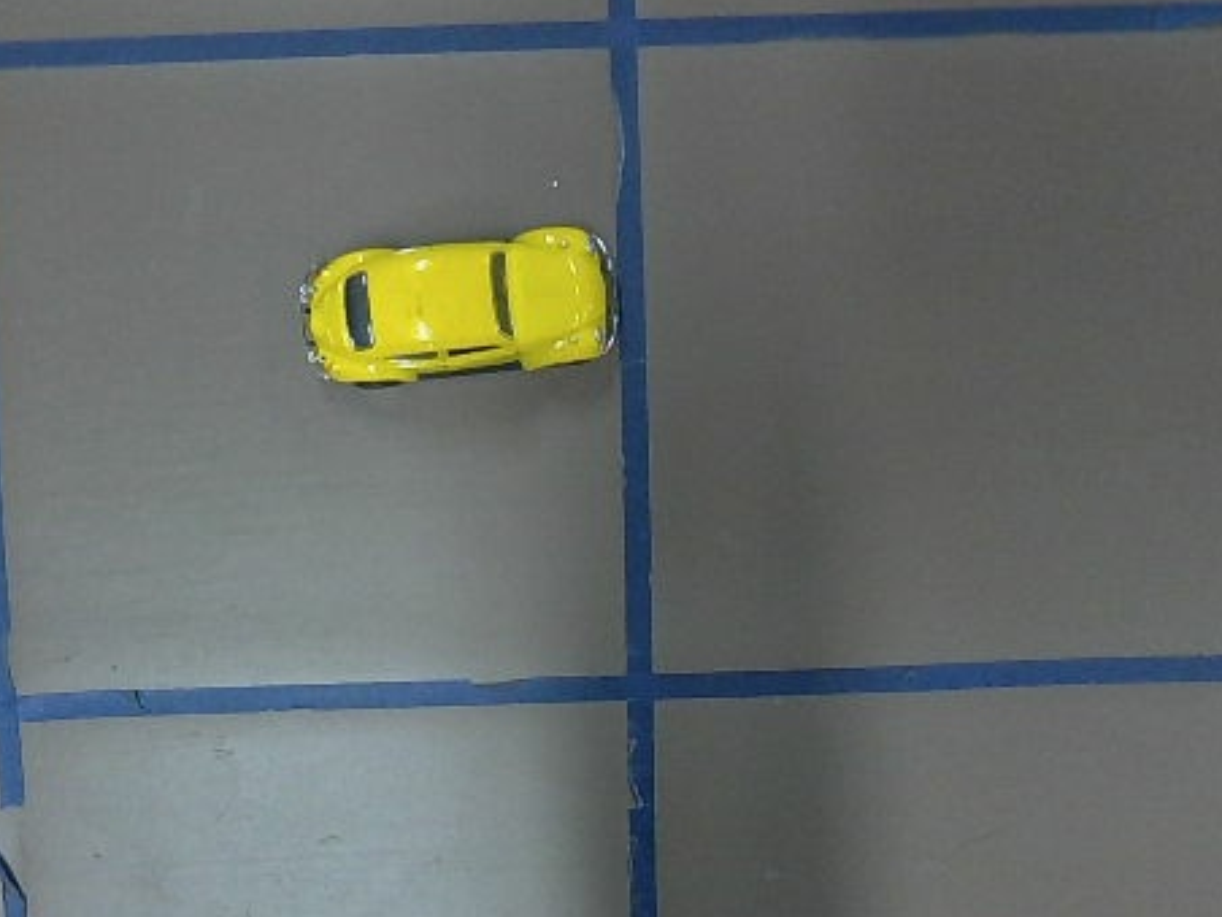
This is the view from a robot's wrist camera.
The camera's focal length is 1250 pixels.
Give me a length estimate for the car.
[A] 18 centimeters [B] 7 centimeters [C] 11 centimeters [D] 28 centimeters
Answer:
C
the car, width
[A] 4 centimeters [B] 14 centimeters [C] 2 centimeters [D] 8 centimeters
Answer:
A
